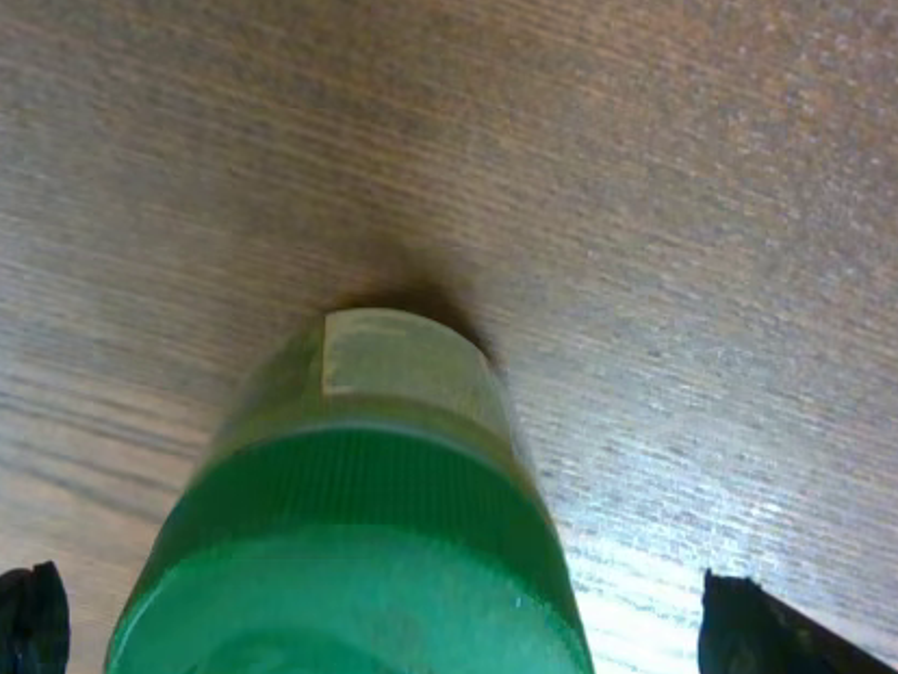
Straight-line range from the fingertips to the green-lidded jar near (350,618): 13 mm.
